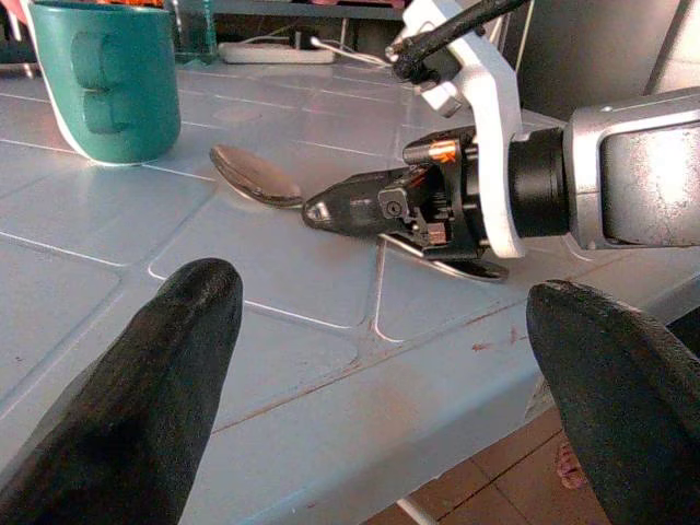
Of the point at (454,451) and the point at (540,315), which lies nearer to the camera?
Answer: the point at (540,315)
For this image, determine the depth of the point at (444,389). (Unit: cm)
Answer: 15.5cm
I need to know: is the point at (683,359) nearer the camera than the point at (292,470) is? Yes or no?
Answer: yes
